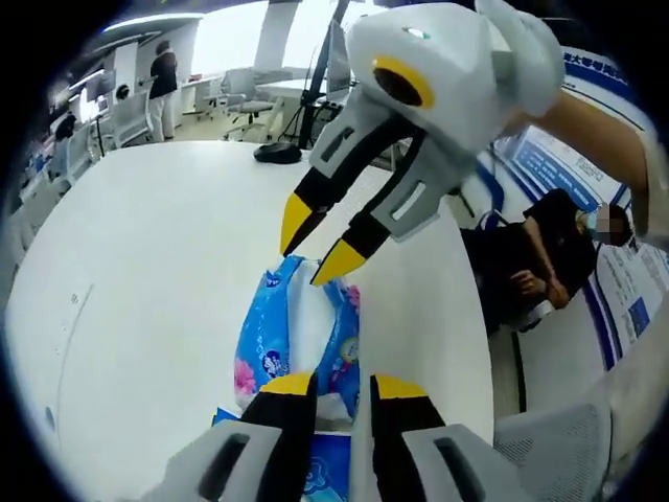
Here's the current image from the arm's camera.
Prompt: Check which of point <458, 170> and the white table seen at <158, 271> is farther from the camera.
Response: The white table seen at <158, 271>.

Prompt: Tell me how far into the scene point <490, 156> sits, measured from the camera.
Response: 170.2 cm.

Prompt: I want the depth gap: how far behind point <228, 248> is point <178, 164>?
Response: 8.9 cm.

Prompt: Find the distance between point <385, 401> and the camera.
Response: 8.0 cm.

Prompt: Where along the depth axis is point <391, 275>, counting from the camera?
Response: 28.0 cm.

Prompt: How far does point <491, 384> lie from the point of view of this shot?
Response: 21.3 cm.

